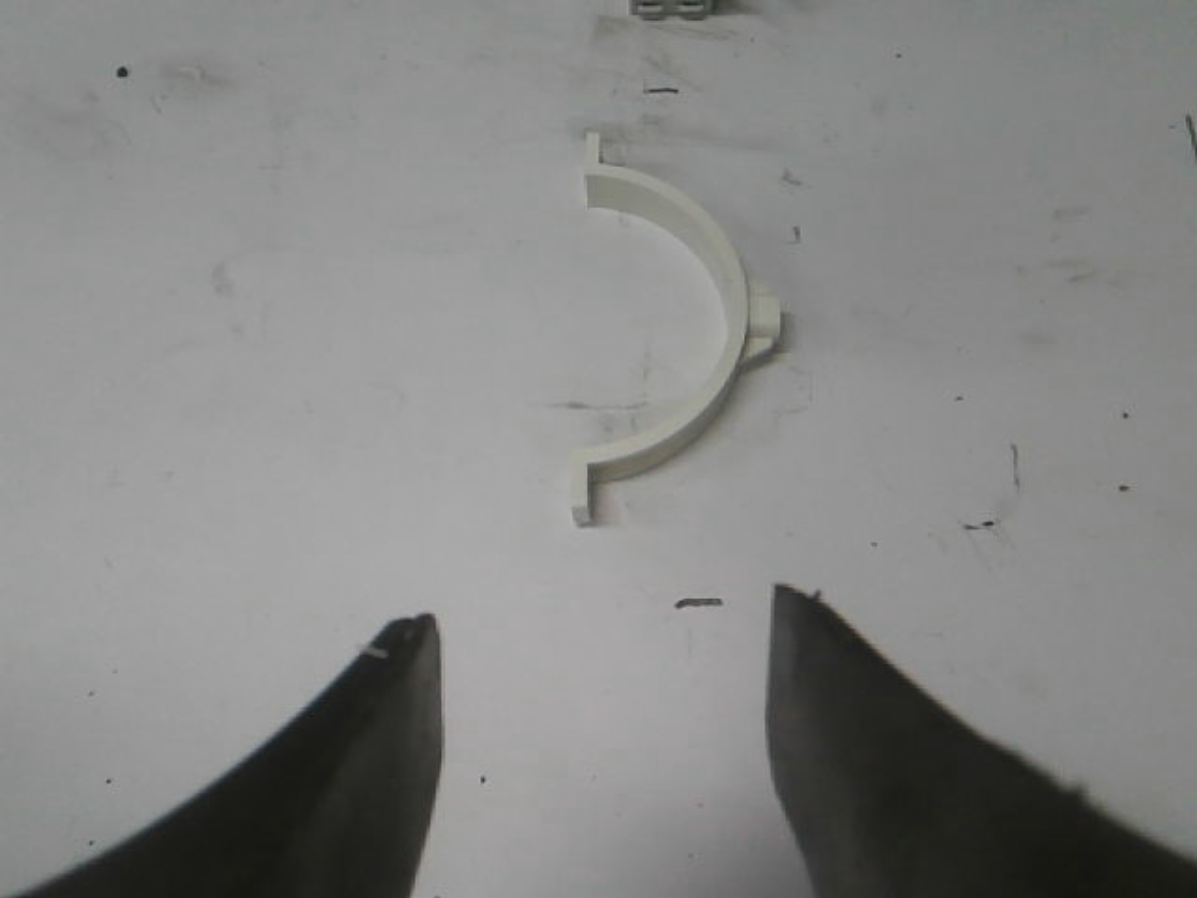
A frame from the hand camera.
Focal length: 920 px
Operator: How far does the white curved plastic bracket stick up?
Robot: I'd say 1.9 cm.
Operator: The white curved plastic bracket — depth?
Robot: The camera is 33.0 cm from the white curved plastic bracket.
